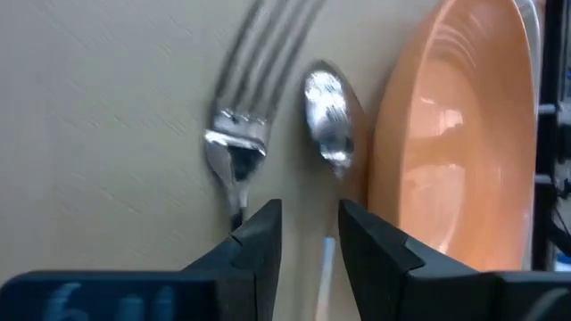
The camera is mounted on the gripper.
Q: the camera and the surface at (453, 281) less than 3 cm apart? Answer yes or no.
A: no
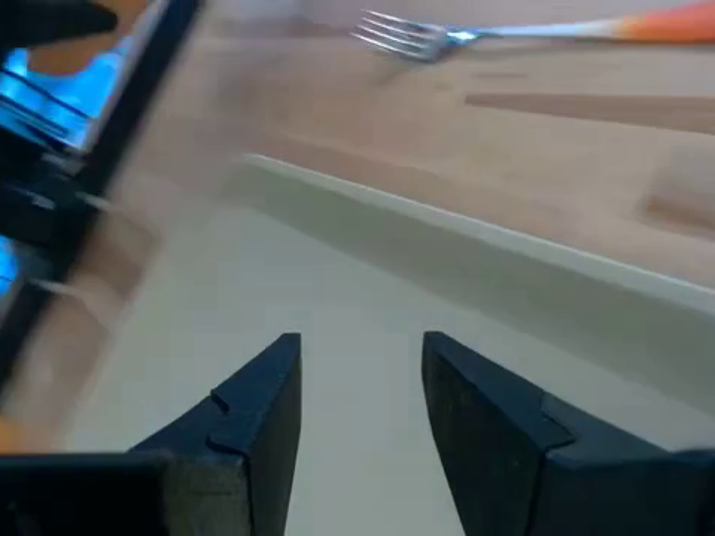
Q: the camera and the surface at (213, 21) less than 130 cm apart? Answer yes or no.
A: yes
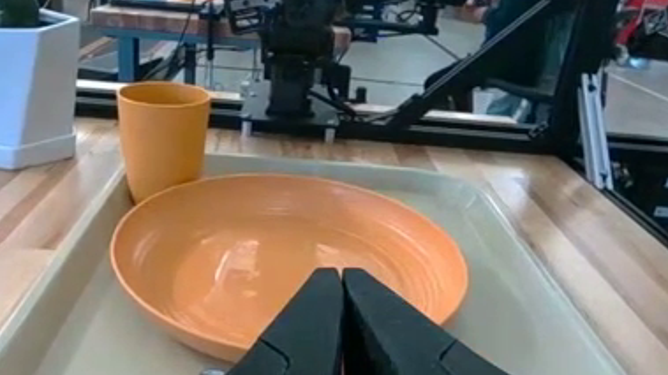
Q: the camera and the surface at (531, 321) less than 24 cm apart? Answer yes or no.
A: no
